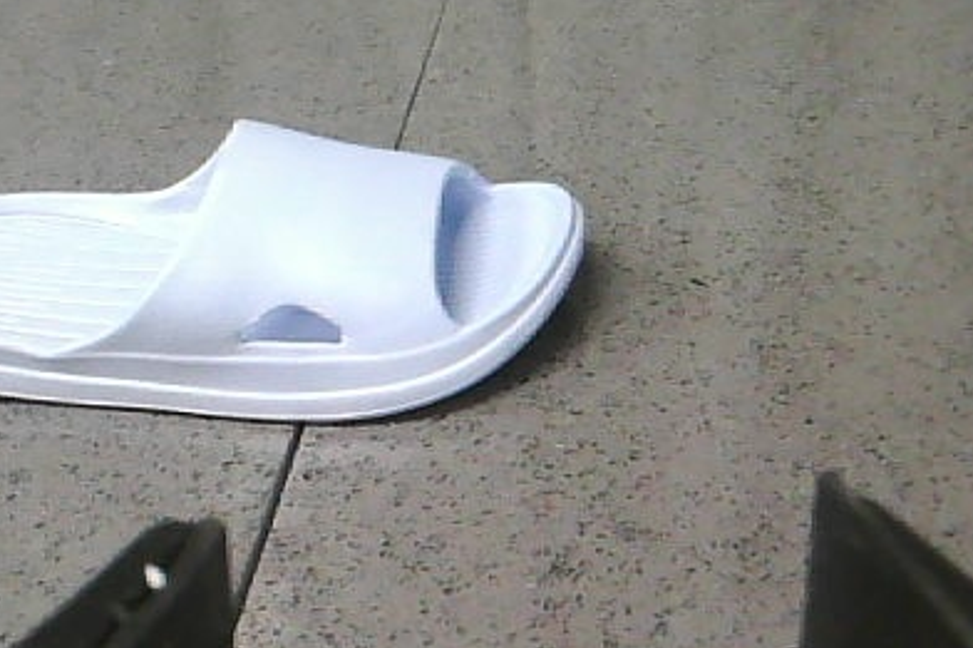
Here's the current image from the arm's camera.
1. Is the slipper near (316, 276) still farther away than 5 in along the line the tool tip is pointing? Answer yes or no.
Yes.
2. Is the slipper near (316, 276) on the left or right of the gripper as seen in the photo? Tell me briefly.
Left for the slipper near (316, 276).
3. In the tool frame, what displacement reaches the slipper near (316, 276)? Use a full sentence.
It's 2.3 in left, 2.5 in down and 9.9 in forward in the gripper's frame.
